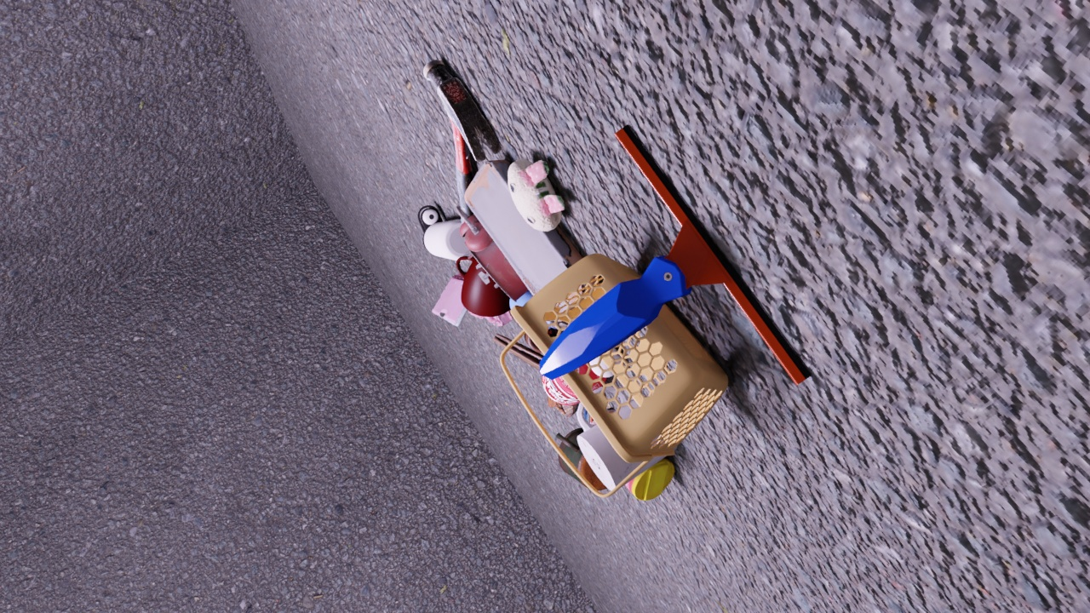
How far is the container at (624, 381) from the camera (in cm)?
74.5
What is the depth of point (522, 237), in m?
0.93
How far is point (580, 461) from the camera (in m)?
1.23
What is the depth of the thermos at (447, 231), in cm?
137.8
